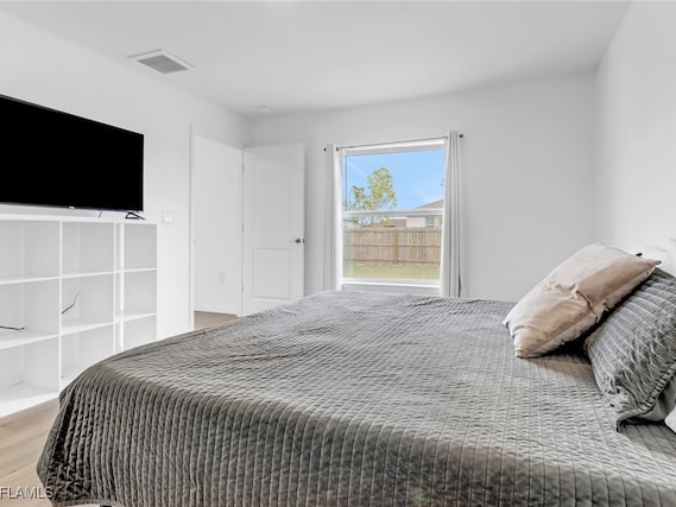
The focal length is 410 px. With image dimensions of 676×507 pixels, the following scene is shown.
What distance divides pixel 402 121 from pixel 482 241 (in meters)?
1.50

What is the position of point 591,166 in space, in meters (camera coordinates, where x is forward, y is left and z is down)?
(3.59, -2.27, -0.78)

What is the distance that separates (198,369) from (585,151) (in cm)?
378

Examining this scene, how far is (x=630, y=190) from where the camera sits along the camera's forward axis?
8.38ft

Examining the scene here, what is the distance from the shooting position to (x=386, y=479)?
2.55 ft

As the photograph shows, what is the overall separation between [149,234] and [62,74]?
1308mm

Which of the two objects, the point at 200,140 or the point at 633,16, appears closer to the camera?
the point at 633,16

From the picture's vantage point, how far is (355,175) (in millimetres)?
4652

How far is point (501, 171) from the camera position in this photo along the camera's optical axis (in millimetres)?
3892

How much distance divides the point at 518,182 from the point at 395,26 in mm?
1905

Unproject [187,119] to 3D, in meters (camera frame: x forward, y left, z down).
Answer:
(4.17, 1.51, -1.35)

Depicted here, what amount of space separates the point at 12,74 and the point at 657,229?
403 centimetres

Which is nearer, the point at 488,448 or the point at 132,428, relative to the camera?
the point at 488,448

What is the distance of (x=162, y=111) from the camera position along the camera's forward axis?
389 centimetres

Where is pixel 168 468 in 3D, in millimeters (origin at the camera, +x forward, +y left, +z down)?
(1016, 415, 526)

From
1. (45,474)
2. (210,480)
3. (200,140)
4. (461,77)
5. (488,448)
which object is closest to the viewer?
(488,448)

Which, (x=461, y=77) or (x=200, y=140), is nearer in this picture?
(x=461, y=77)

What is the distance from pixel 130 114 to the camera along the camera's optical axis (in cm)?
359

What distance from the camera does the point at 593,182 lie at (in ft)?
11.8

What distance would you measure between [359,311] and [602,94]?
2840 mm

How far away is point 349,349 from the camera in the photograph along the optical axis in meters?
1.39

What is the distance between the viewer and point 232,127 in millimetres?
4779

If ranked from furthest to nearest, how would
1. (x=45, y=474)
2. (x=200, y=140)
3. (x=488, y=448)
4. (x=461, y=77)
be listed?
(x=200, y=140) → (x=461, y=77) → (x=45, y=474) → (x=488, y=448)
